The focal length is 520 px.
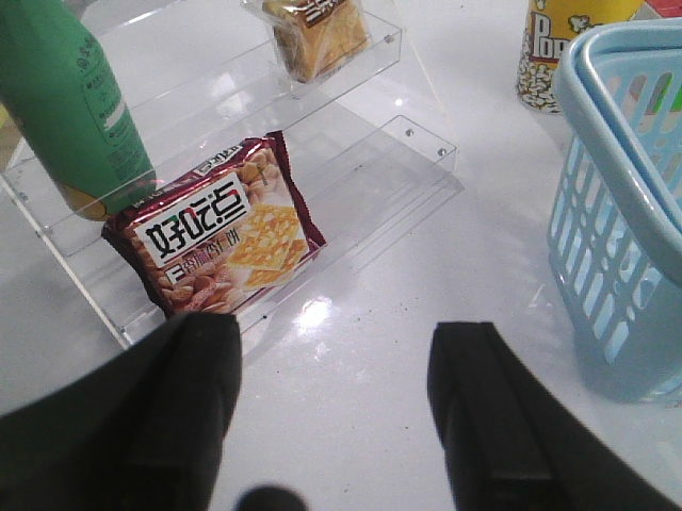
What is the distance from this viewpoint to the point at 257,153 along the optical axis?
0.384m

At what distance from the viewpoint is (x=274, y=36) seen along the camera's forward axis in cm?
45.8

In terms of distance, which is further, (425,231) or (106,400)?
(425,231)

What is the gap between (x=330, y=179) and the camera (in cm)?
54.2

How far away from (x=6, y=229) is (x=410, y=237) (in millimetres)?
397

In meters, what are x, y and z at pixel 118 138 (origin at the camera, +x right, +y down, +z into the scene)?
(-0.146, -0.061, 0.345)

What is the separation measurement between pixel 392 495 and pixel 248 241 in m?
0.204

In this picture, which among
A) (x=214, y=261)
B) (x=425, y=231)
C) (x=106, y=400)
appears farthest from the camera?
(x=425, y=231)

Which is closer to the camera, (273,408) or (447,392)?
(447,392)

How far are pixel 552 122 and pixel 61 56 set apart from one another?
1.586ft

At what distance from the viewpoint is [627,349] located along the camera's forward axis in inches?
13.47

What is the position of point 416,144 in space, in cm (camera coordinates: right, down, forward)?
(8.1, -9.5, 56.9)

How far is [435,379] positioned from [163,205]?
286 mm

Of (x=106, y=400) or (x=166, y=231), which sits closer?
(x=106, y=400)

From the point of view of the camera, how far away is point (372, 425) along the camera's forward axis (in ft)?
1.238

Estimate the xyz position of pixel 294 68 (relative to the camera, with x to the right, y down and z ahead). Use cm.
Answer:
(-4.1, -14.1, 45.1)

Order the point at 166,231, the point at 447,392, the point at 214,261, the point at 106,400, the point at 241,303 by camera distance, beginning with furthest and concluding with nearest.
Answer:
the point at 241,303
the point at 214,261
the point at 166,231
the point at 447,392
the point at 106,400

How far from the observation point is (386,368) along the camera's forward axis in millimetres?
404

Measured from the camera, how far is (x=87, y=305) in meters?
0.458

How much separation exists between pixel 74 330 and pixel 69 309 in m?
0.024

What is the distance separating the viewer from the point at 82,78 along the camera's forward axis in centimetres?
30.6

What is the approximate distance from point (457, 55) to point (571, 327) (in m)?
0.397

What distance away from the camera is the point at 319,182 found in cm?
54.0
